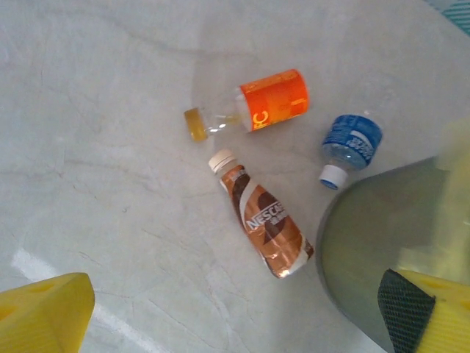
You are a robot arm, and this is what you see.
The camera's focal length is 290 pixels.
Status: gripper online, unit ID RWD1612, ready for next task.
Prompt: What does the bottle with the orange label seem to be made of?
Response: It seems to be made of clear plastic.

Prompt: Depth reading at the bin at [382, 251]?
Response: 24.2 cm.

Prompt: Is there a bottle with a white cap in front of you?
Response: Yes, there is a bottle with a white cap on the floor.

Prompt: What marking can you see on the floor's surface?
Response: The pale floor has faint, darker veins like those in marble.

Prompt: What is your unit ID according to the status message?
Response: RWD1612

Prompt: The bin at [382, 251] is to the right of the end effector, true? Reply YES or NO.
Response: YES.

